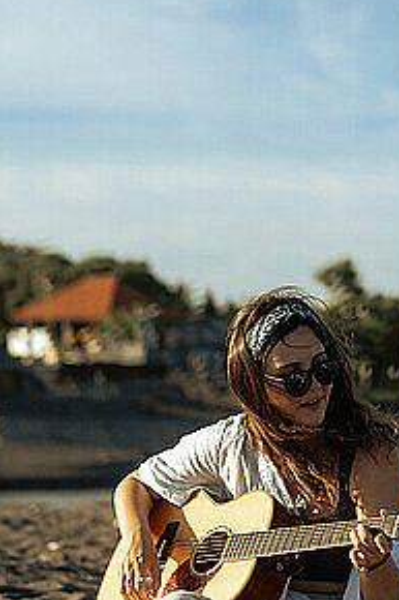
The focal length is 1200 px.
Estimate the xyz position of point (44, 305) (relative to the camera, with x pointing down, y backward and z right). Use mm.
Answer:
(284, -60141, -7698)

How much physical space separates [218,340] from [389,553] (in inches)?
1389

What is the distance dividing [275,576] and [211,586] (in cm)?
20

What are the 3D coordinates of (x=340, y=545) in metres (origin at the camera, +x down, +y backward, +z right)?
(0.63, -3.06, 0.36)

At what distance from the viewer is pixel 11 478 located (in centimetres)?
2303

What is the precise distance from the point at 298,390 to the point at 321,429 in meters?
0.14

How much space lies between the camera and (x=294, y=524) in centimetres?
323

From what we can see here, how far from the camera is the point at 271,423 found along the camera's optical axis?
3320 mm

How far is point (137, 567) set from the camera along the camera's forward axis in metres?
3.43

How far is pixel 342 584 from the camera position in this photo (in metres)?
3.21

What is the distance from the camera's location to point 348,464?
326cm

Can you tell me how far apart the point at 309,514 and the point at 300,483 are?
0.09 meters

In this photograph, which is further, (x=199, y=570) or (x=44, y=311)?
(x=44, y=311)

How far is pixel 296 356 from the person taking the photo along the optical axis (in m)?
3.28

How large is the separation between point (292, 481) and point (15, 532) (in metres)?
7.38

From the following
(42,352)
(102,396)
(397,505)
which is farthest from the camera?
(42,352)

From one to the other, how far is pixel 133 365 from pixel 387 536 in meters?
35.1

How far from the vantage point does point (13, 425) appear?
103 feet

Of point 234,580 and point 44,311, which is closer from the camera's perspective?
point 234,580

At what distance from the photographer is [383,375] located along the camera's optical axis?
23.8 metres

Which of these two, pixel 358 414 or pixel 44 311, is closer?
pixel 358 414

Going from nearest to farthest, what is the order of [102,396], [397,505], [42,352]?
[397,505] < [102,396] < [42,352]

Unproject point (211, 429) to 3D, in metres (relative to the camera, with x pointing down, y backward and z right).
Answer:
(0.38, -3.53, 0.04)
